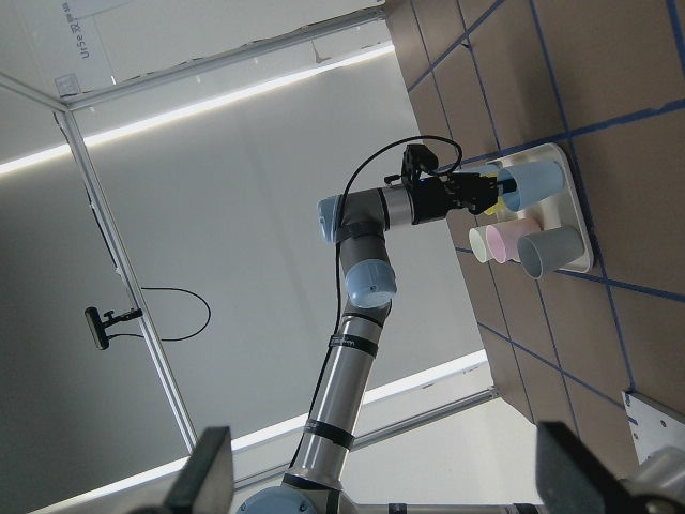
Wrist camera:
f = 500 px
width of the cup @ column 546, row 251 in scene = 2.5 in.
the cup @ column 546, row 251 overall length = 3.9 in.
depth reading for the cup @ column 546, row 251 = 31.3 in.
